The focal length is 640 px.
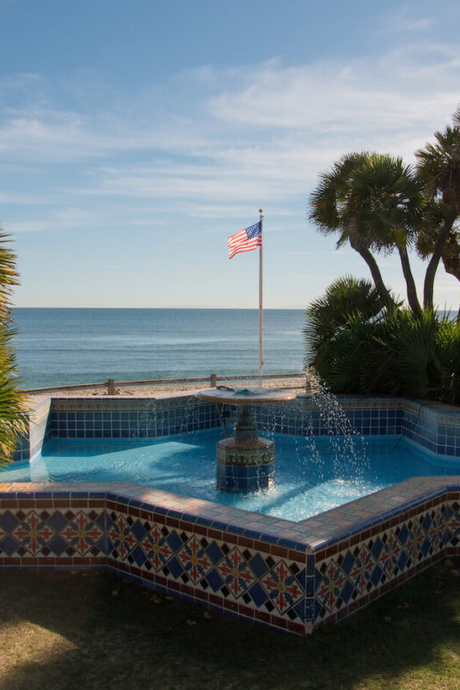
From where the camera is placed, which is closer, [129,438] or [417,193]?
[129,438]

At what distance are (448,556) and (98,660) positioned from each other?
281 centimetres

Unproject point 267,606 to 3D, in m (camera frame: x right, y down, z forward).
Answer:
(0.23, 1.57, 3.87)

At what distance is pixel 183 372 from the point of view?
163 feet

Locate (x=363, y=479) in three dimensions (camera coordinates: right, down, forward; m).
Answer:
(1.76, 1.78, 8.39)

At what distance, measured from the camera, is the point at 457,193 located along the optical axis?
14755mm

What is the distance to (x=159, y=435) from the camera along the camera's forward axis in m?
10.8

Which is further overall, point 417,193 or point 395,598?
point 417,193

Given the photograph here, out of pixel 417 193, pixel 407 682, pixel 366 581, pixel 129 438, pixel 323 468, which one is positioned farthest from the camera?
pixel 417 193

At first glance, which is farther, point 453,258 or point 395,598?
point 453,258

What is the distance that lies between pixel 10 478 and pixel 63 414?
248 cm

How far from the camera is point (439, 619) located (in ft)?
12.9

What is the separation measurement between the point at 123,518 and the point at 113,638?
1.00 meters

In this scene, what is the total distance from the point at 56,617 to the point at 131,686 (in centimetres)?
98

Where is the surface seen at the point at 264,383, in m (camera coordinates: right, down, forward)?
(1.28, 1.40, 23.37)

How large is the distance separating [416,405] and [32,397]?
6.65 m

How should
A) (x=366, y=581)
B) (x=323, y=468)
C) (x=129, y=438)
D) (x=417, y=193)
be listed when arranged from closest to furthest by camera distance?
(x=366, y=581)
(x=323, y=468)
(x=129, y=438)
(x=417, y=193)

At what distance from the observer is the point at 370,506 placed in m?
4.50

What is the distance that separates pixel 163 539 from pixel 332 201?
13.2m

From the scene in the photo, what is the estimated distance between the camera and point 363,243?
15224mm

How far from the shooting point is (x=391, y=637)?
3.72 meters

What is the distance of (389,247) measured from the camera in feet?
50.1

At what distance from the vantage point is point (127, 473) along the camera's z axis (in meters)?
8.60
